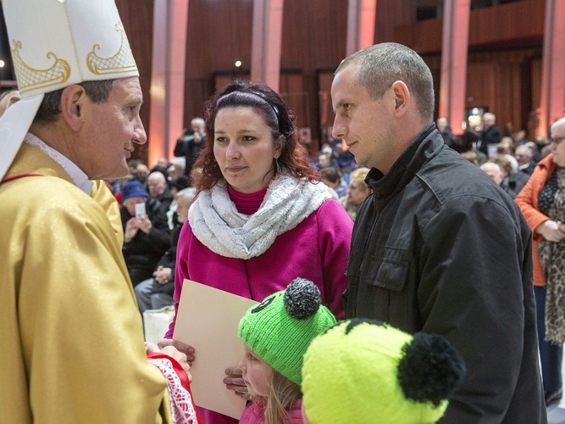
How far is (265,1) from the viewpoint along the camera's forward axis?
13.8m

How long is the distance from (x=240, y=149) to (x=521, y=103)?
1973 cm

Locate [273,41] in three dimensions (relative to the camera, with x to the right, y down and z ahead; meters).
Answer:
(-0.20, -3.64, 13.91)

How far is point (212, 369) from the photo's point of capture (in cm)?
202

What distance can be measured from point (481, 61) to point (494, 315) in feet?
65.9

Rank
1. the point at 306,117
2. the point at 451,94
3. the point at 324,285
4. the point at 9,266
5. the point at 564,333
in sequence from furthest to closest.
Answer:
the point at 306,117
the point at 451,94
the point at 564,333
the point at 324,285
the point at 9,266

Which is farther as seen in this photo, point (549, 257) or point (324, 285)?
point (549, 257)

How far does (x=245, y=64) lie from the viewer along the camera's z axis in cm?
1777

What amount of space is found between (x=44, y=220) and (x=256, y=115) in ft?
3.44

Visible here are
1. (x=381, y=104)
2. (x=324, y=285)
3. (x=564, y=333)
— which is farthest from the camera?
(x=564, y=333)

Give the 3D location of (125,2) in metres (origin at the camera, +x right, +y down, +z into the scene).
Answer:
(-3.84, -5.11, 15.87)

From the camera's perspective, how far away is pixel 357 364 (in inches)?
46.4

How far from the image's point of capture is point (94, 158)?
4.71ft

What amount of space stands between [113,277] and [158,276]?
387 cm

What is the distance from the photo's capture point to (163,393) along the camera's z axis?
4.29 feet

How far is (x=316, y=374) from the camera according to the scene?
1226 millimetres

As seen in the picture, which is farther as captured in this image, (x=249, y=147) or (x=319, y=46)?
(x=319, y=46)

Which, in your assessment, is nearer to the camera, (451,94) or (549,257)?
(549,257)

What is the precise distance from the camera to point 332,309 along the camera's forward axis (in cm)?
204

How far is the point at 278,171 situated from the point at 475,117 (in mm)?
19442

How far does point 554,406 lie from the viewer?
13.7 feet

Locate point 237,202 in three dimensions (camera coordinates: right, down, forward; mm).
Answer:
(-155, -34, 2238)

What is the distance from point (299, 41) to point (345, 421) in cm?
1829
